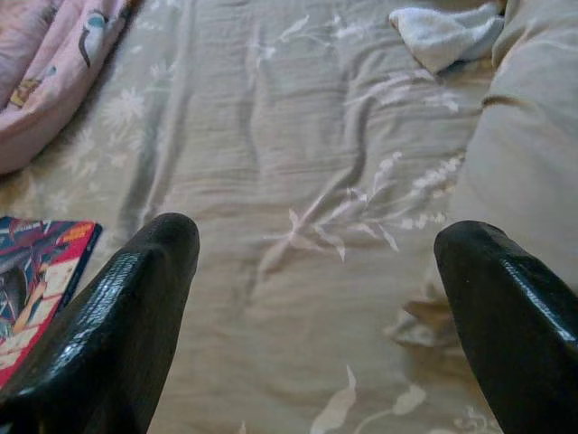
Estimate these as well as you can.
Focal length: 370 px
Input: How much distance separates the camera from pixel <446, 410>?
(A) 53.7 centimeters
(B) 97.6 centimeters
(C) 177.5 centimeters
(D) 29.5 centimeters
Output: (D)
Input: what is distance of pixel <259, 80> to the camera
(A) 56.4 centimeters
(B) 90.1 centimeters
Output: (A)
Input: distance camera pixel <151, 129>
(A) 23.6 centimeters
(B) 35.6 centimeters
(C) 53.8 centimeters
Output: (C)
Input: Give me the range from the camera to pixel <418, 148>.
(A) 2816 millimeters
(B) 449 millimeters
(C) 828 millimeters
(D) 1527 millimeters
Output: (B)
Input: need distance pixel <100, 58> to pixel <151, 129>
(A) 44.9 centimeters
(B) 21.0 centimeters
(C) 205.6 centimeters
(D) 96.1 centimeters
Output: (B)
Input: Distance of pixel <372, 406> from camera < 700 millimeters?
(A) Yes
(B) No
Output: (A)
